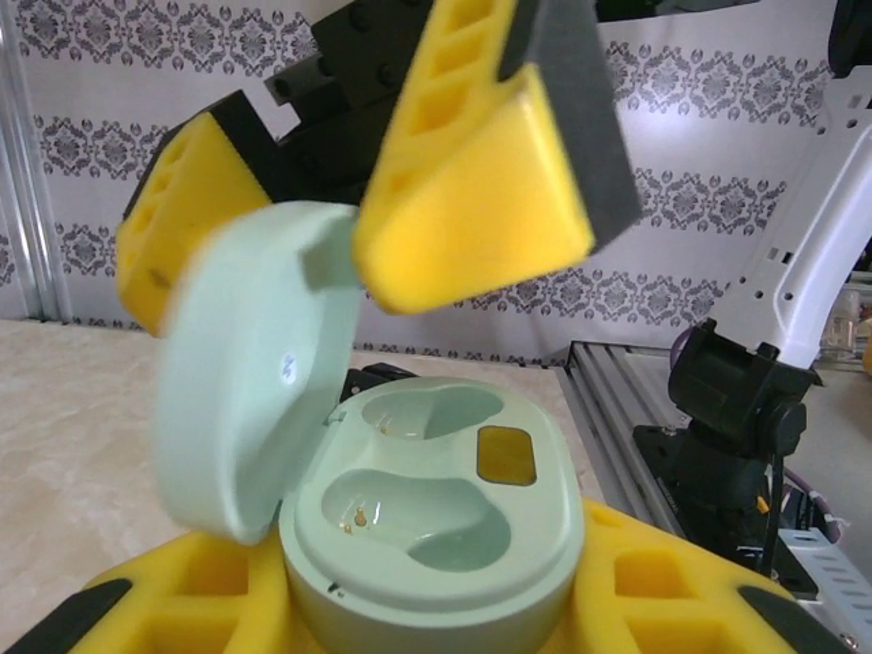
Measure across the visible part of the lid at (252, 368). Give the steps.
True size ≈ 4.6 cm
Opposite edges: (214, 533), (290, 204)
Apparent size = √((290 − 214)² + (533 − 204)²) = 338 px
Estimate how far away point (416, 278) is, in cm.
8.3
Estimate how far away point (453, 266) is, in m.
0.083
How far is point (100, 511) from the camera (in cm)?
39.3
